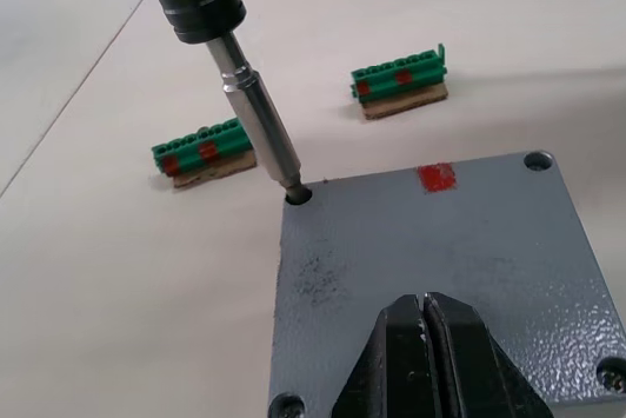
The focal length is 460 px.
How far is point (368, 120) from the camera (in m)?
0.235
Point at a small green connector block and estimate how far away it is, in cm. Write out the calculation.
Location: (419, 70)
Endpoints: (352, 90), (444, 62)
Apparent span = √((444 − 352)² + (90 − 62)²) = 96 px
True span ≈ 4.9 cm
Distance from the camera = focal length × true span / apparent span = 460 × 4.9 / 96 = 23.5 cm
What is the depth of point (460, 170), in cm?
13.1
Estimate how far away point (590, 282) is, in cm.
10.6
